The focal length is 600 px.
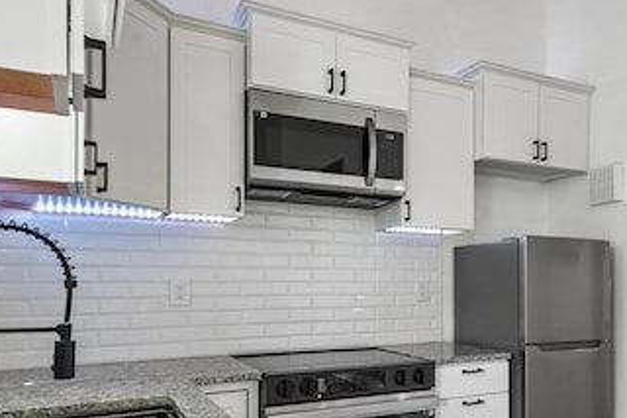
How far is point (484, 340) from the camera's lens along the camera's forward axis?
3.14 m

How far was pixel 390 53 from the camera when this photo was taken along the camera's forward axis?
3050mm

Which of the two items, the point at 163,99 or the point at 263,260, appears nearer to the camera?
the point at 163,99

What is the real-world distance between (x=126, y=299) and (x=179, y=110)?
2.89 ft

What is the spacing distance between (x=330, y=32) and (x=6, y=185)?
62.1 inches

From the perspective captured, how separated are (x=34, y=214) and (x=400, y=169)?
1591 mm

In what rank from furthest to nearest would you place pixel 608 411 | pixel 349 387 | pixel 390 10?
1. pixel 390 10
2. pixel 608 411
3. pixel 349 387

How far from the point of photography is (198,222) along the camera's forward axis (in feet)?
9.98

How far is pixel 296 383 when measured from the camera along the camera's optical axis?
2457mm

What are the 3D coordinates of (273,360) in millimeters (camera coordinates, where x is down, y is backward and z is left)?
(706, -2842, 177)

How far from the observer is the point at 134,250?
116 inches

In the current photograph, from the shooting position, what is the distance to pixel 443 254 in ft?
11.4

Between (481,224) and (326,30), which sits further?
(481,224)

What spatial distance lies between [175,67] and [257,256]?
955mm

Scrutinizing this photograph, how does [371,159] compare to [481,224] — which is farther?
[481,224]

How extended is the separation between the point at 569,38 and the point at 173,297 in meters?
2.85

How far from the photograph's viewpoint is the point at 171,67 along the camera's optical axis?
2724mm

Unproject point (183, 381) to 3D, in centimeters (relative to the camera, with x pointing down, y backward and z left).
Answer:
(63, -226, 46)

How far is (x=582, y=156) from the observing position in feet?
11.4

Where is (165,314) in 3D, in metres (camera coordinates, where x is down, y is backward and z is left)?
(0.50, -2.95, 0.67)

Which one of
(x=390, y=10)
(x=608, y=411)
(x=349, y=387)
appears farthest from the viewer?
(x=390, y=10)

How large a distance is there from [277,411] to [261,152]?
3.62 feet

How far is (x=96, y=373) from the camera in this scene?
2517 millimetres
